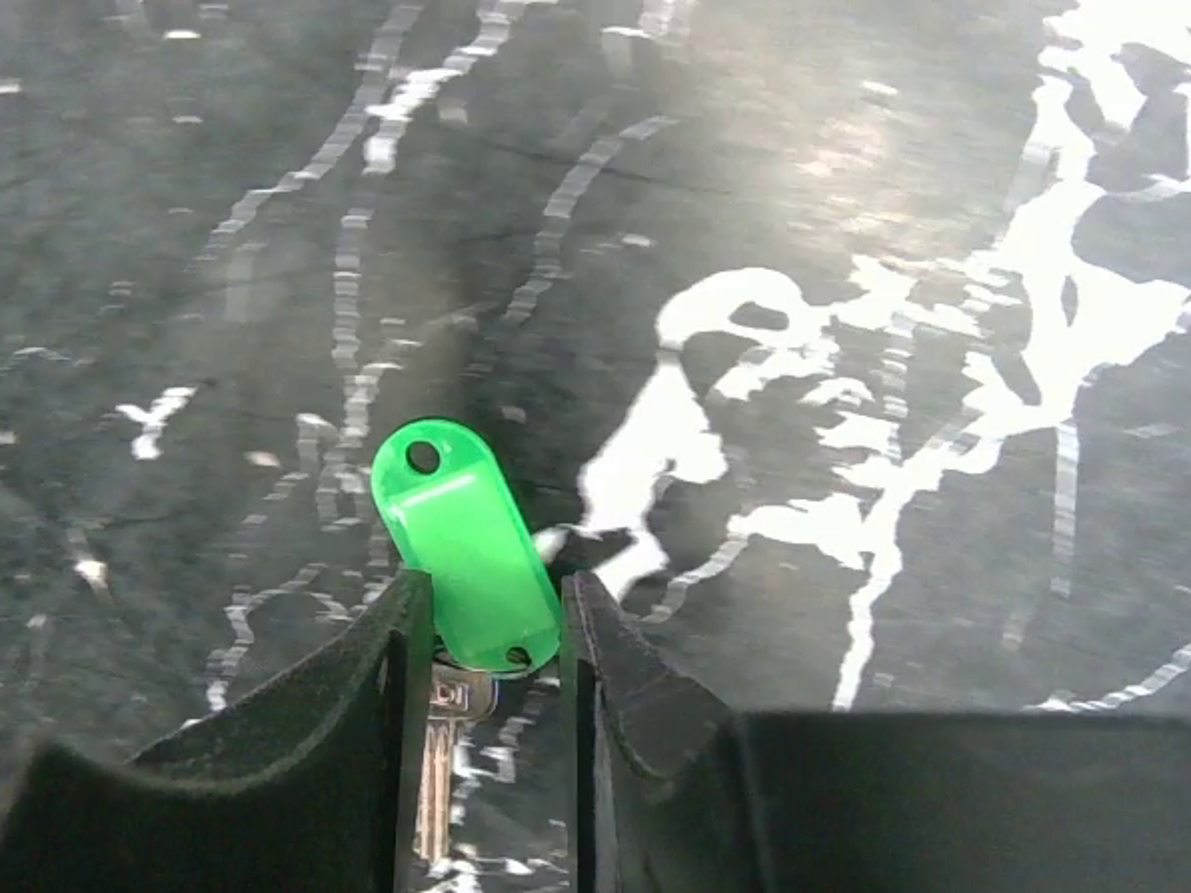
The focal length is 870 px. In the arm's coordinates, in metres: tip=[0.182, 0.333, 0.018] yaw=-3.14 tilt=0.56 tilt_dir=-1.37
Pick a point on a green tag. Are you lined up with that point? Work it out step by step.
Green tag: at (436, 480)
Where the gripper would land: (495, 590)
Gap right in the image ≈ -0.009 m
Gap up in the image ≈ 0.021 m
Image right, in the arm's axes = (cos(yaw), sin(yaw)) = (cos(-3.14), sin(-3.14)) = (-1.000, -0.002)
Image up, in the arm's axes = (-sin(yaw), cos(yaw)) = (0.002, -1.000)
Move = gap right × image right + gap up × image up = -0.009 × (-1.000, -0.002) + 0.021 × (0.002, -1.000) = (0.009, -0.021) m
Target = tip + move = (0.182, 0.333) + (0.009, -0.021) = (0.191, 0.312) m
Length of the move = √(0.009² + (-0.021)²) = 0.023 m
Lined up (within 0.02 m)? 0.023 ≥ 0.02, so no
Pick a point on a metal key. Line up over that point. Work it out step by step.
Metal key: at (466, 690)
Where the gripper would land: (495, 590)
Gap right in the image ≈ -0.006 m
Gap up in the image ≈ -0.021 m
Image right, in the arm's axes = (cos(yaw), sin(yaw)) = (cos(-3.14), sin(-3.14)) = (-1.000, -0.002)
Image up, in the arm's axes = (-sin(yaw), cos(yaw)) = (0.002, -1.000)
Move = gap right × image right + gap up × image up = -0.006 × (-1.000, -0.002) + (-0.021) × (0.002, -1.000) = (0.006, 0.021) m
Target = tip + move = (0.182, 0.333) + (0.006, 0.021) = (0.188, 0.354) m
Length of the move = √(0.006² + 0.021²) = 0.022 m
Lined up before moving (within 0.02 m)? 0.022 ≥ 0.02, so no
